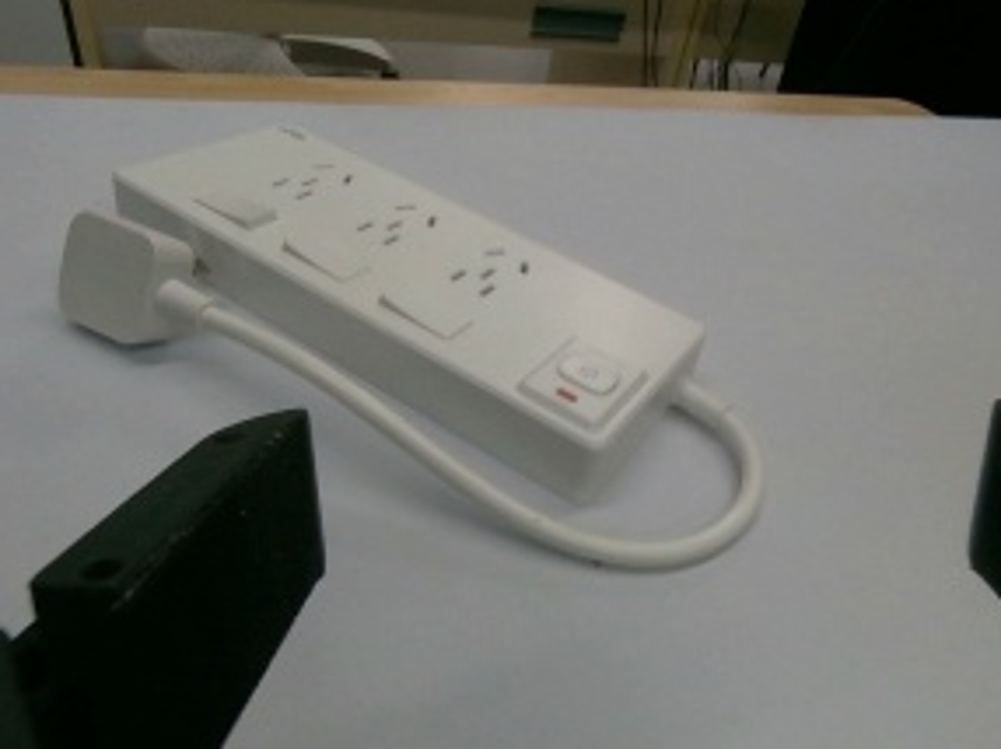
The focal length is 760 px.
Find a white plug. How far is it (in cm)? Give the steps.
Position in the image: (120, 260)
Endpoints: (115, 337), (142, 229)
Size in the image = √((142 - 115)² + (337 - 229)²) = 111 px
Actual size ≈ 3.6 cm
Distance = focal length · actual size / size in the image = 760 · 3.6 / 111 = 24.6 cm
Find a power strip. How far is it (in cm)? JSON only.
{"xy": [509, 341], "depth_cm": 25.0}
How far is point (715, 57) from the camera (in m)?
1.733
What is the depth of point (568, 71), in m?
2.053
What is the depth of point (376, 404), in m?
0.220
